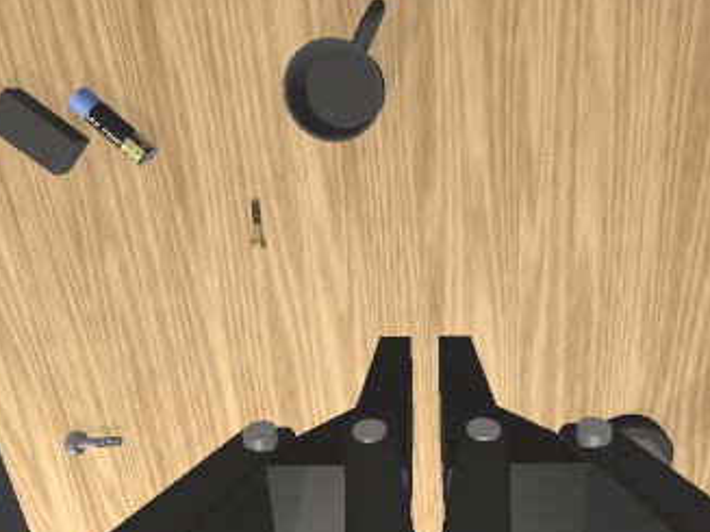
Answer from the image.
The segment joining the spot at 248,192 and the bolt at 257,226 has a length of 3 centimetres.
The segment joining the spot at 587,404 and the block at 35,131 has a length of 57 centimetres.
The segment joining the mug at 337,83 and the battery at 111,127 has a length of 19 centimetres.
